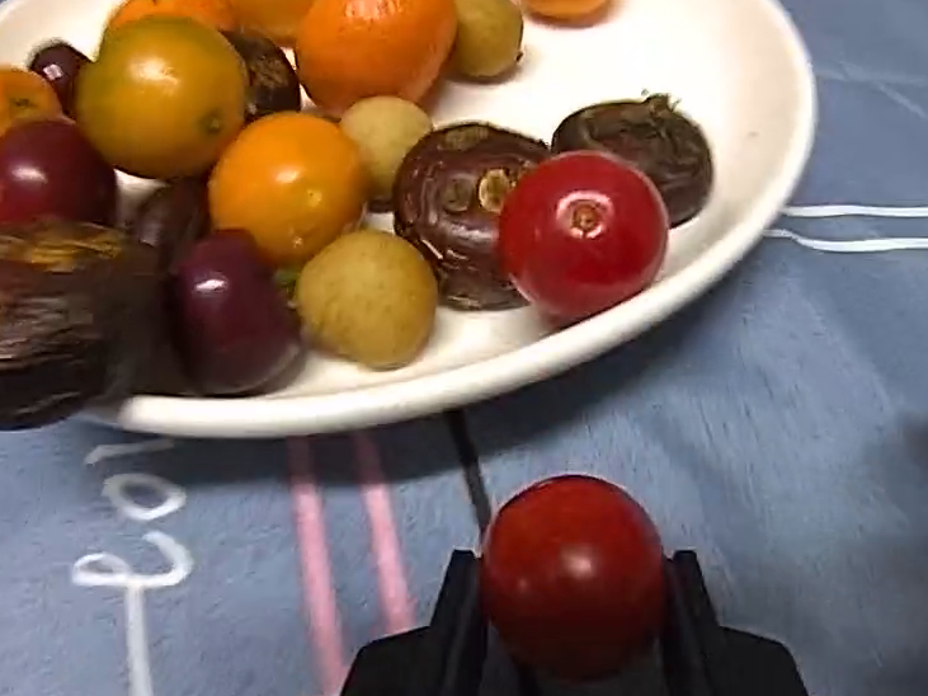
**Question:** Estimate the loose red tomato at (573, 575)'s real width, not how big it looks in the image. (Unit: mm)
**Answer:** My estimate is 26 mm.

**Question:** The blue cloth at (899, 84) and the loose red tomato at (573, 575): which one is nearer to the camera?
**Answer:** The loose red tomato is closer to the camera.

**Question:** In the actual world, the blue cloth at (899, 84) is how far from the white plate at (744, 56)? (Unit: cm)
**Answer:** My estimate is 8.3 cm.

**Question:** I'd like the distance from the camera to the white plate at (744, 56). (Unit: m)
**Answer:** Around 0.206 m.

